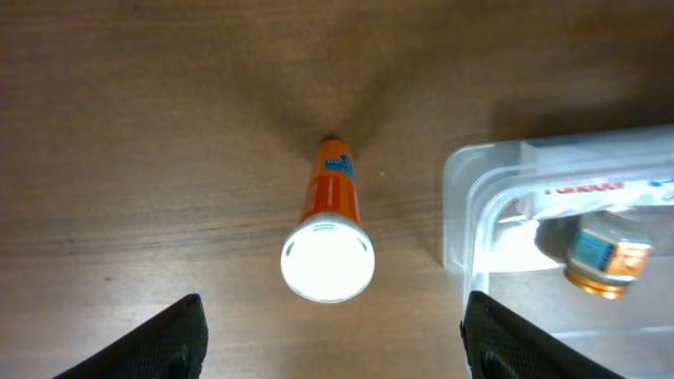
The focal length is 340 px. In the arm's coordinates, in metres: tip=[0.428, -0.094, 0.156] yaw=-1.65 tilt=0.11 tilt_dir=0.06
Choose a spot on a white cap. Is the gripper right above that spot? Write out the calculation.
White cap: pixel (329, 253)
Spot straight below the gripper: (336, 252)
Gap right in the image: about -0.003 m
Gap up in the image: about 0.000 m
Image right, in the arm's axes = (cos(yaw), sin(yaw)) = (cos(-1.65), sin(-1.65)) = (-0.079, -0.997)
Image up, in the arm's axes = (-sin(yaw), cos(yaw)) = (0.997, -0.079)
Move = gap right * image right + gap up * image up = -0.003 * (-0.079, -0.997) + 0.000 * (0.997, -0.079) = (0.000, 0.003) m
New position = tip + move = (0.428, -0.094) + (0.000, 0.003) = (0.428, -0.091) m
Distance to move = sqrt(0.000^2 + 0.003^2) = 0.003 m
Lined up (within 0.02 m)? 0.003 < 0.02, so yes
